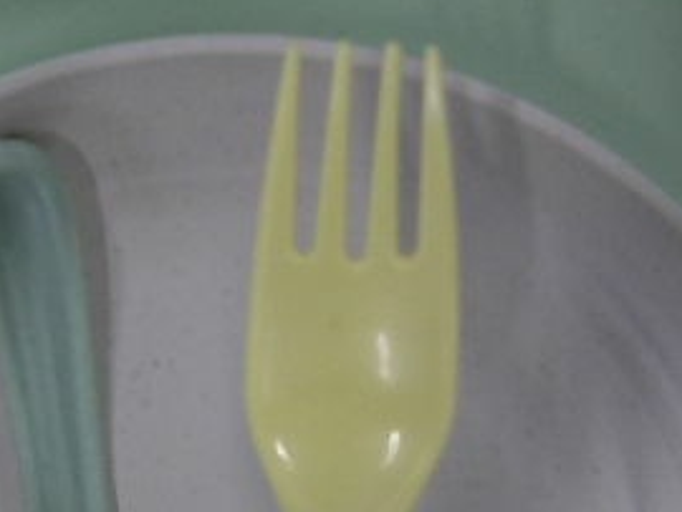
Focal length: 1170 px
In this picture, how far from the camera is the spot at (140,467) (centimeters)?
I'd say 19.5 centimeters.
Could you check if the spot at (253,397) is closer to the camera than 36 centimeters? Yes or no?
yes
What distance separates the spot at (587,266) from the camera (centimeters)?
The depth is 19.2 centimeters.
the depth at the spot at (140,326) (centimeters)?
Close to 19.4 centimeters.
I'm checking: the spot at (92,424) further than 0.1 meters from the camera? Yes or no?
yes
